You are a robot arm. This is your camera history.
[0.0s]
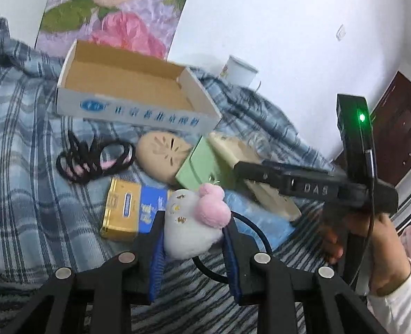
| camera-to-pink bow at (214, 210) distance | 9.6 centimetres |
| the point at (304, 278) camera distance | 6.9 centimetres |
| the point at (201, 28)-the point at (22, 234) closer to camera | the point at (22, 234) |
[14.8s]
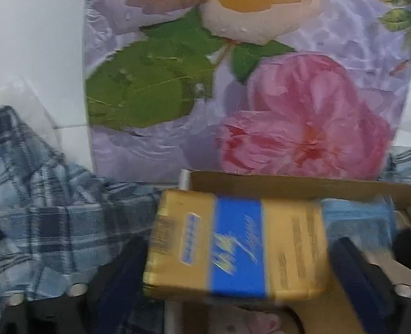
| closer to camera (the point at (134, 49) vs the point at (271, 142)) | the point at (134, 49) |
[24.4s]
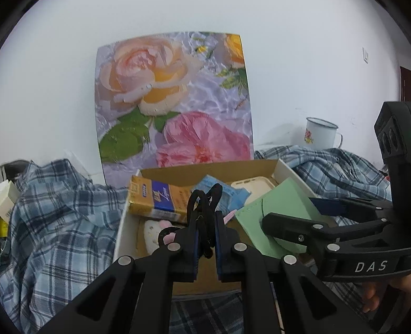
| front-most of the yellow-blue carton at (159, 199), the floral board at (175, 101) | the yellow-blue carton |
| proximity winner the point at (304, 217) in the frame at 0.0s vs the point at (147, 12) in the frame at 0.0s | the point at (304, 217) in the frame at 0.0s |
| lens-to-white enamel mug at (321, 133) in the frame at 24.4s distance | 34.9 centimetres |
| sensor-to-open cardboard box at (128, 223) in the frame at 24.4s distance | 15.8 centimetres |
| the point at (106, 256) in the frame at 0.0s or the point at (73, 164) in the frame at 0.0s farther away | the point at (73, 164) in the frame at 0.0s |
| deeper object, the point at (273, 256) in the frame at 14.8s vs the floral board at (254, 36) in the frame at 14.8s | the floral board at (254, 36) in the frame at 14.8s |
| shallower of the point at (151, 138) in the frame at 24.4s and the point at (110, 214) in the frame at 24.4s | the point at (110, 214) in the frame at 24.4s |
